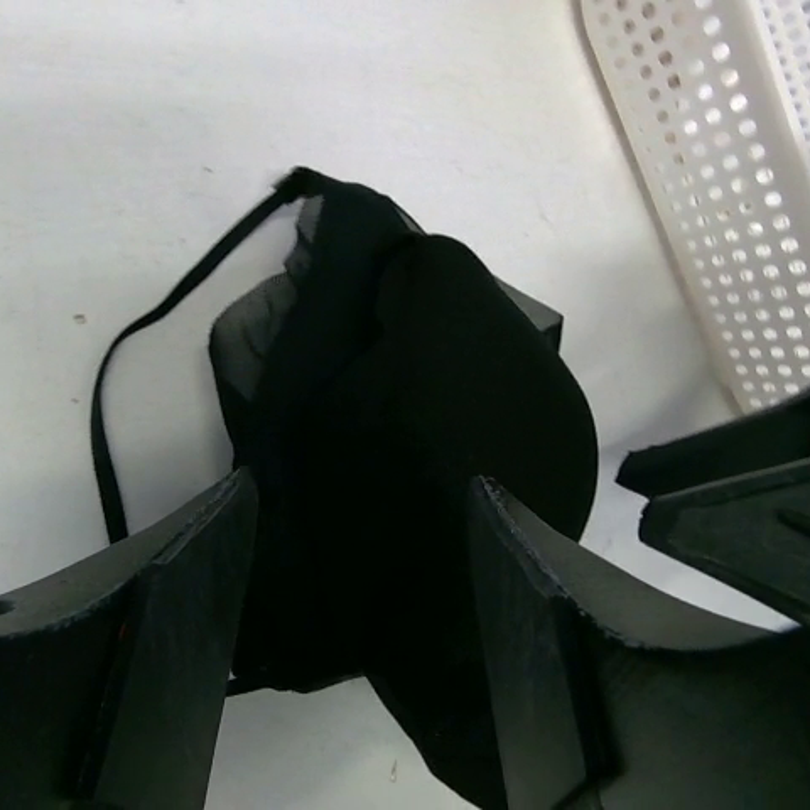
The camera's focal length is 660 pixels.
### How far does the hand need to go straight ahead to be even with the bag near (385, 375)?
About 52 millimetres.

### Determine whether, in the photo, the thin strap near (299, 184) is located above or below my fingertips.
Above.

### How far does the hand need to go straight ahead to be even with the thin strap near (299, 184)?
About 124 millimetres.

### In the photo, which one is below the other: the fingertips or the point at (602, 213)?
The fingertips.

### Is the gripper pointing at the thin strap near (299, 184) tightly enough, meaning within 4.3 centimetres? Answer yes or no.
Yes.

